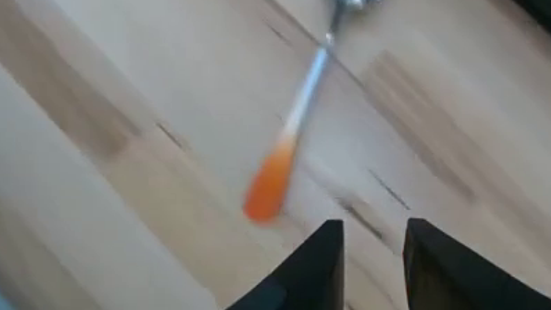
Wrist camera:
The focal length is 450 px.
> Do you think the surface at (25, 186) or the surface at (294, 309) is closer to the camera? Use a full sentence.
Measured from the camera, the closer of the surface at (25, 186) and the surface at (294, 309) is the surface at (294, 309).
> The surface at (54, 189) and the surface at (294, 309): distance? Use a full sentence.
The surface at (54, 189) and the surface at (294, 309) sit about 22.8 centimeters from each other.
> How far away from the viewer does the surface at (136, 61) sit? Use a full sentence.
From the lens, the surface at (136, 61) is about 26.6 centimeters away.
